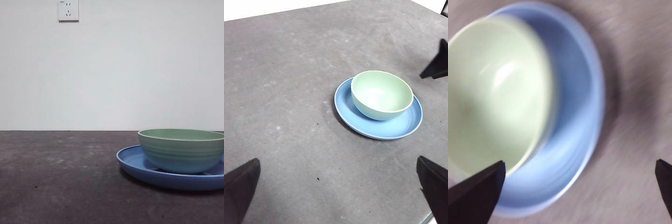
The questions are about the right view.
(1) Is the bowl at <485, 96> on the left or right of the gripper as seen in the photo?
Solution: left
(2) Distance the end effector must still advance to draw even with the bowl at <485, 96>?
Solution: 0.131 m
